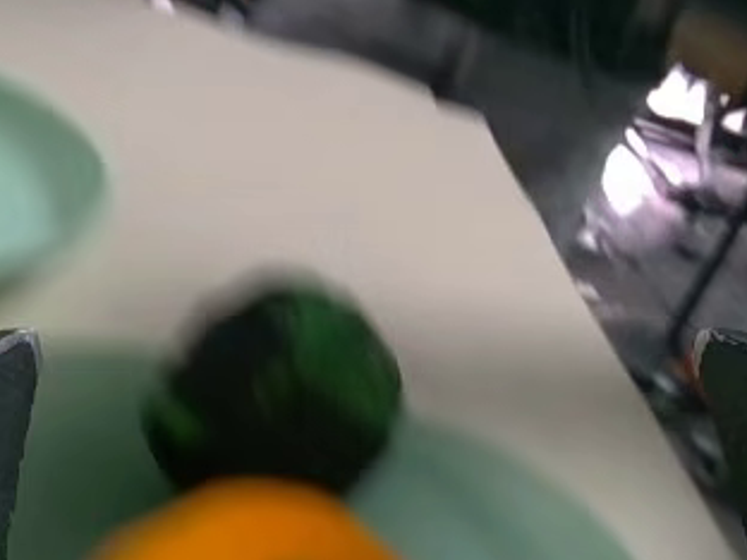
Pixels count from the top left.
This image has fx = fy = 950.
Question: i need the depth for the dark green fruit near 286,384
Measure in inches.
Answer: It's roughly 8.1 inches from the lens.

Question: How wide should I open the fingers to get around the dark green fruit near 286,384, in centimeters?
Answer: About 5.7 centimeters, judging by the image.

